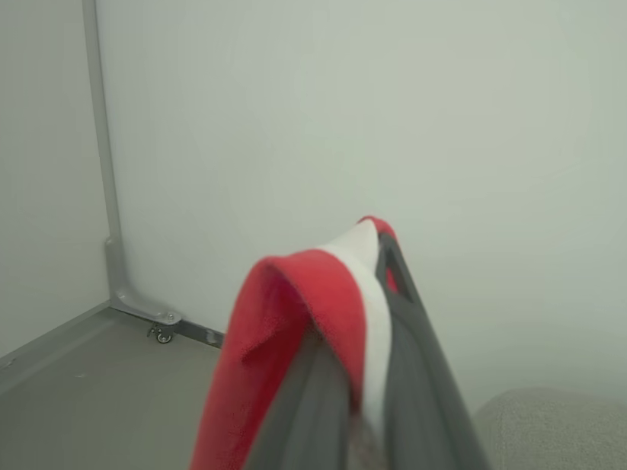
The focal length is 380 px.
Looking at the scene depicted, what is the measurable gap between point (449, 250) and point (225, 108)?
0.535m

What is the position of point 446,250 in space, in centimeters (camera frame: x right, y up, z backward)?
(24.7, -2.9, -68.5)

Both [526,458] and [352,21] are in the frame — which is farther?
[352,21]

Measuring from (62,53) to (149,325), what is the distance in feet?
2.268

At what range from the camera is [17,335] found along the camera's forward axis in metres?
0.874

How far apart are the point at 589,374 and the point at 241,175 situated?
2.617 feet

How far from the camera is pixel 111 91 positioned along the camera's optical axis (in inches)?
37.34

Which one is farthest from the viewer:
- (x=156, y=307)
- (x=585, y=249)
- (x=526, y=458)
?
(x=156, y=307)

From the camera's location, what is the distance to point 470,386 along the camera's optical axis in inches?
29.12

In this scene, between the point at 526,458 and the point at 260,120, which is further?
the point at 260,120

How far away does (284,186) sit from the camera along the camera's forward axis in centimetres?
80.6

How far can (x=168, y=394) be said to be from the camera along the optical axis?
34.42 inches

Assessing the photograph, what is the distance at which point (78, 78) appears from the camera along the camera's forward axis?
91.0 centimetres

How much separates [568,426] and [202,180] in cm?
82.4

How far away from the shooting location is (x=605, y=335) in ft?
1.946

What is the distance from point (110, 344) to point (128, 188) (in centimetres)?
41.4

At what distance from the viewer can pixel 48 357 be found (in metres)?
0.952

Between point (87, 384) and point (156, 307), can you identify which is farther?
point (156, 307)

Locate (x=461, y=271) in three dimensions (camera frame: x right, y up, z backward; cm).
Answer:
(27.6, -6.8, -68.2)

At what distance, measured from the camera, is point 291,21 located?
0.698 meters

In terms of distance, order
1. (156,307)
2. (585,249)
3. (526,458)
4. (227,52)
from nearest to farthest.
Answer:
1. (526,458)
2. (585,249)
3. (227,52)
4. (156,307)

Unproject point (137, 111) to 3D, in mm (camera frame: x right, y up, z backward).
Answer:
(-405, 284, -930)

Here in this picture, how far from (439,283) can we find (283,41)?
535 mm
